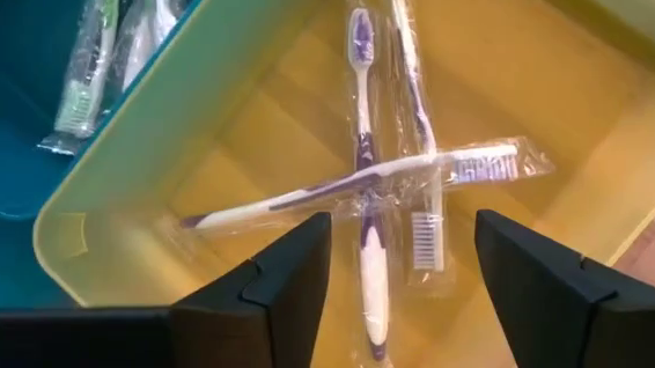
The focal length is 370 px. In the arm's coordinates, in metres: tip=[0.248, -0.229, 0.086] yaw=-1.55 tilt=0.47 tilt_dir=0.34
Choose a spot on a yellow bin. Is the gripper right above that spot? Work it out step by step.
Yellow bin: pixel (101, 264)
Going straight down, the gripper lands at: (420, 210)
Error right in the picture ~ -0.146 m
Error up in the picture ~ -0.026 m
Picture right, in the arm's axes = (cos(yaw), sin(yaw)) = (cos(-1.55), sin(-1.55)) = (0.021, -1.000)
Picture up, in the arm's axes = (-sin(yaw), cos(yaw)) = (1.000, 0.021)
Move = error right * picture right + error up * picture up = -0.146 * (0.021, -1.000) + (-0.026) * (1.000, 0.021) = (-0.029, 0.145) m
Target = tip + move = (0.248, -0.229) + (-0.029, 0.145) = (0.219, -0.084) m
Length of the move = sqrt((-0.029)**2 + 0.145**2) = 0.148 m
Lined up (within 0.02 m)? 0.148 >= 0.02, so no
